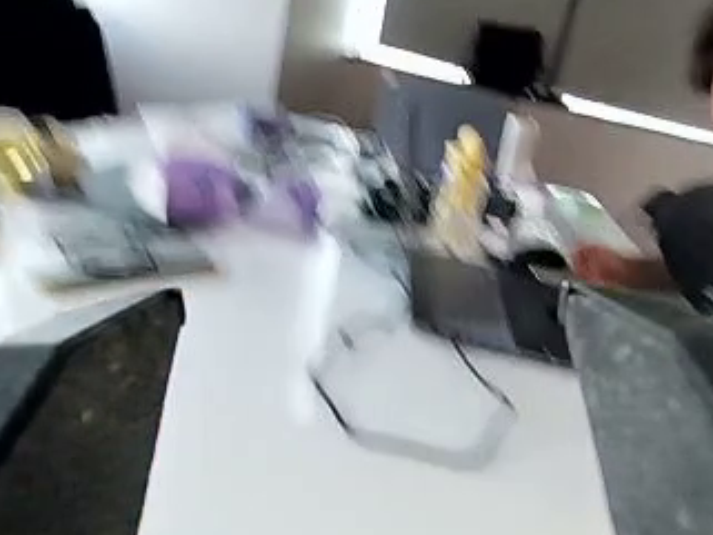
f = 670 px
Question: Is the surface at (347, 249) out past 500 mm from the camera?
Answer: yes

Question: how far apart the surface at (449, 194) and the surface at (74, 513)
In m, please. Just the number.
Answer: 0.981

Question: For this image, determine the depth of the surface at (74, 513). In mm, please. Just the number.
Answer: 74

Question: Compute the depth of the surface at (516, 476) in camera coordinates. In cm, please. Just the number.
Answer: 50.0

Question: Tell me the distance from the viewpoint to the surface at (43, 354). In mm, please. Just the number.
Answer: 74

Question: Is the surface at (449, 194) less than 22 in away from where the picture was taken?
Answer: no

